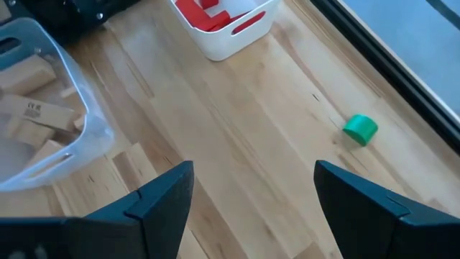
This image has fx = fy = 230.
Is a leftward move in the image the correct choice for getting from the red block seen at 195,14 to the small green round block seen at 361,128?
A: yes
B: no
B: no

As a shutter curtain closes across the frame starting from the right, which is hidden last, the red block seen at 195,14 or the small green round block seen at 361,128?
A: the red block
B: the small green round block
A: the red block

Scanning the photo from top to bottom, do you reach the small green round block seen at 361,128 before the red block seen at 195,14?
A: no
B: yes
A: no

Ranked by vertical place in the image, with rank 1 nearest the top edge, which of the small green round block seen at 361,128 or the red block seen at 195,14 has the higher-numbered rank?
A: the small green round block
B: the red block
A: the small green round block

